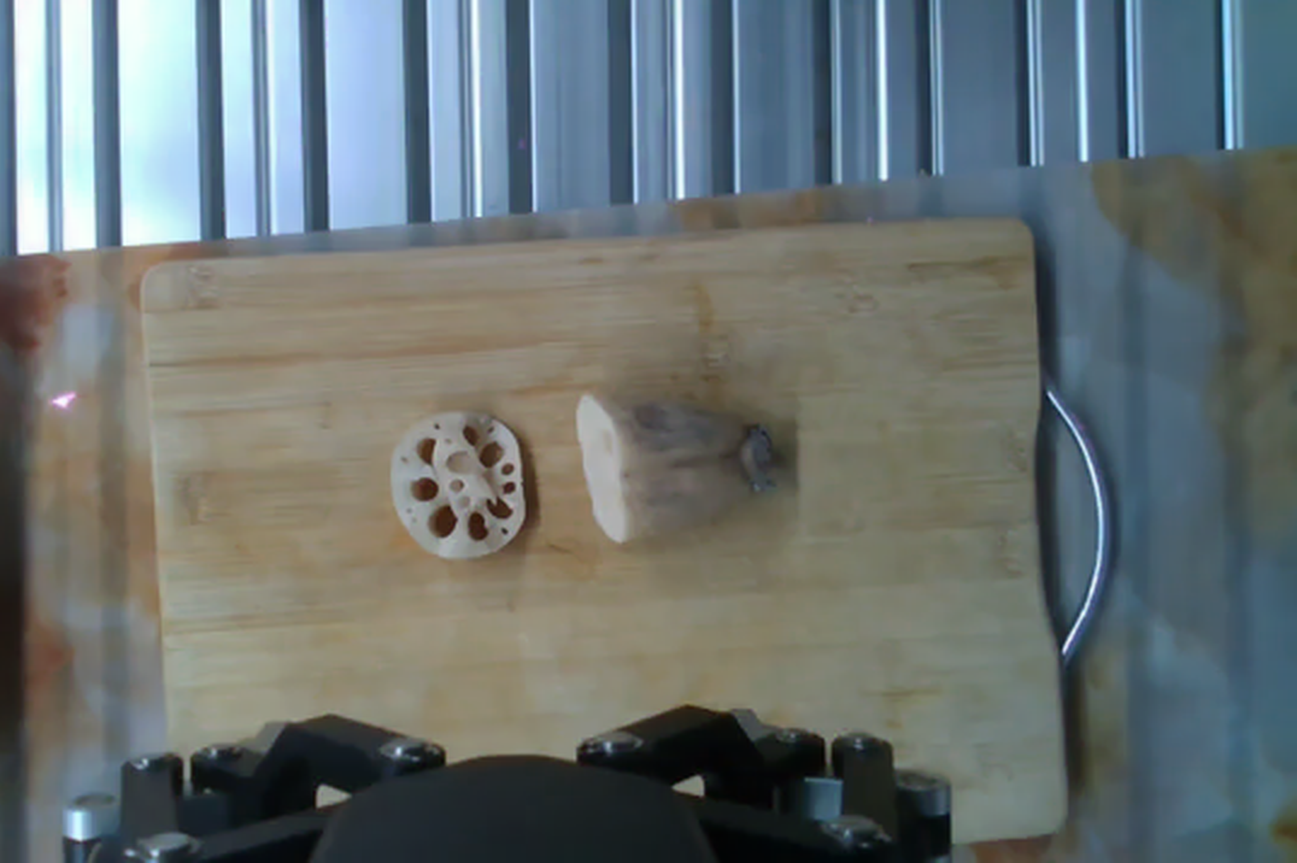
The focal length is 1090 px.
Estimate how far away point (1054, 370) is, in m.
0.428
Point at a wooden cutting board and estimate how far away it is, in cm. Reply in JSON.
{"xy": [840, 611], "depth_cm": 41.1}
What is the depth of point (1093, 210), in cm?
42.9
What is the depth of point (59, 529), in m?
0.423
